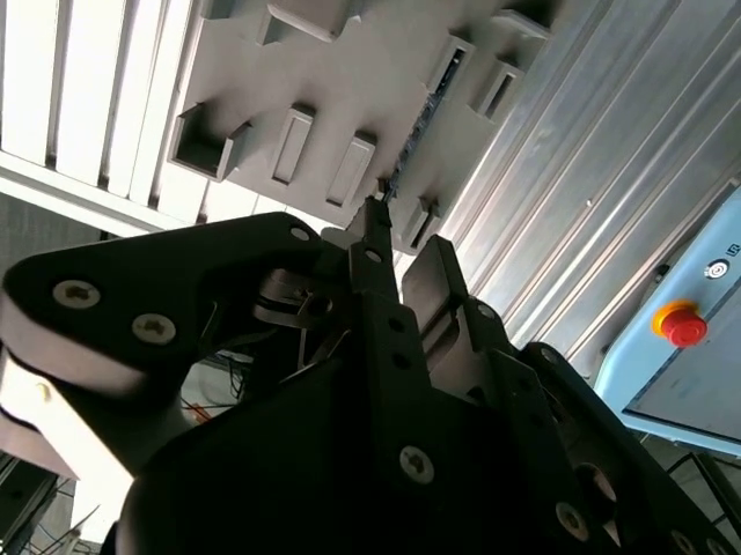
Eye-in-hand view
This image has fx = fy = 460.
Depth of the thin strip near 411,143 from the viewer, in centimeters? 33 centimeters.
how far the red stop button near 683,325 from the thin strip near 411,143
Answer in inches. The distance is about 10 inches.
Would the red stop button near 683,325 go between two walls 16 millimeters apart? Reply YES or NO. NO.
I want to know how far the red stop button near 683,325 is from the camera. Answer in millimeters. 349 millimeters or so.
